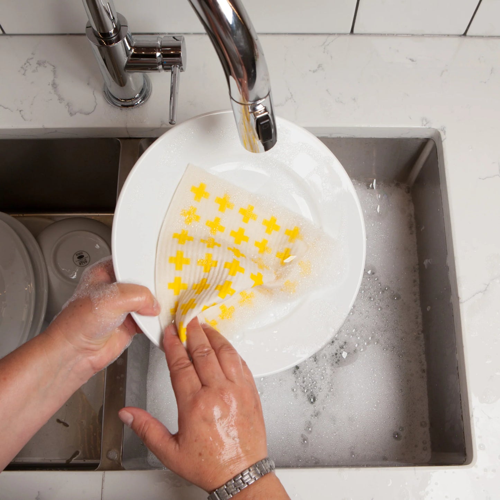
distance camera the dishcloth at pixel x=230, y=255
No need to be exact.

I'd estimate 63 cm.

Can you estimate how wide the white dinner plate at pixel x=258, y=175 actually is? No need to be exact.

Around 27 cm, I'd say.

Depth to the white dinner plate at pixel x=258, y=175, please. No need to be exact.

About 67 cm from the camera.

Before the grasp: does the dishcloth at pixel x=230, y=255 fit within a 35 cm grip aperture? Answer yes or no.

Yes.

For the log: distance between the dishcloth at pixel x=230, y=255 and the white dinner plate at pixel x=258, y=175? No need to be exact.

10 cm or so.

